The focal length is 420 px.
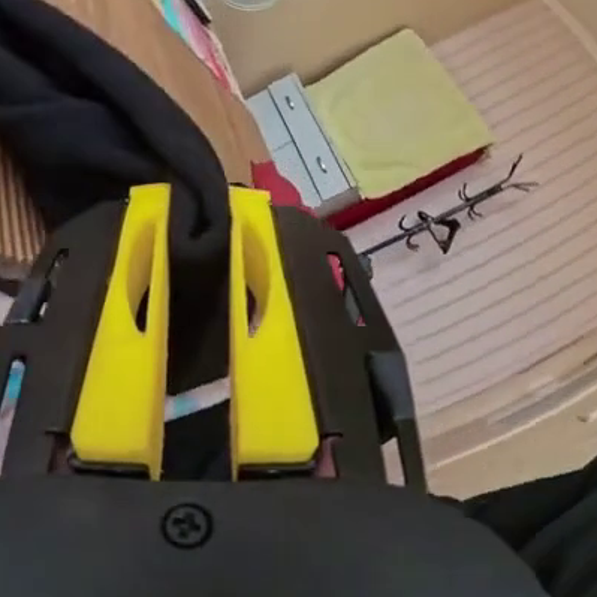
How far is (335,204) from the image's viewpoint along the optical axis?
2.846m

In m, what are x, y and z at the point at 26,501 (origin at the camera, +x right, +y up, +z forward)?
(-0.036, -0.032, 0.050)

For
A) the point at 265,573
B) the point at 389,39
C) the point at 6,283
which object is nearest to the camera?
the point at 265,573

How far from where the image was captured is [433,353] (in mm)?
3083

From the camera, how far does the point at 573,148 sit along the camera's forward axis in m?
2.926

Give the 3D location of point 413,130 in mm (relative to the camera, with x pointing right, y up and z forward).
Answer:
(849, 1129, 2790)

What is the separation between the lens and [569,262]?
292.5 centimetres

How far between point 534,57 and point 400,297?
7.709 feet

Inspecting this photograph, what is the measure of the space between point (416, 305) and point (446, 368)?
0.512 metres

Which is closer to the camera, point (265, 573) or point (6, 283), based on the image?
point (265, 573)

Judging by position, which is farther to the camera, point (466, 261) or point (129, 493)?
point (466, 261)

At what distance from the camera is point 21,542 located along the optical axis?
46 mm

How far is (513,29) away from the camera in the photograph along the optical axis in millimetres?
3002

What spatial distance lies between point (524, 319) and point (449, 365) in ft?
2.112

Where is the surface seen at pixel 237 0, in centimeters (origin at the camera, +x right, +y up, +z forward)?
(-24.3, 139.5, 164.6)

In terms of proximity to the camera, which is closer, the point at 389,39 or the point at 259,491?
the point at 259,491

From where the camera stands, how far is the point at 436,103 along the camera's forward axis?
276.5cm

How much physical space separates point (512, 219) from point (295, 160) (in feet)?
5.569

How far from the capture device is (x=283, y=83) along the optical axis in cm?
276.8

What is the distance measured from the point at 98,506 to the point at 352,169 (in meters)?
2.962

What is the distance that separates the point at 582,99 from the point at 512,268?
1587 millimetres

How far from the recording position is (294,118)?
2.770 meters

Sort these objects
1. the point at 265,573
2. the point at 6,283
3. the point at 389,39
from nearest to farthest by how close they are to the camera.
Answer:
the point at 265,573, the point at 6,283, the point at 389,39
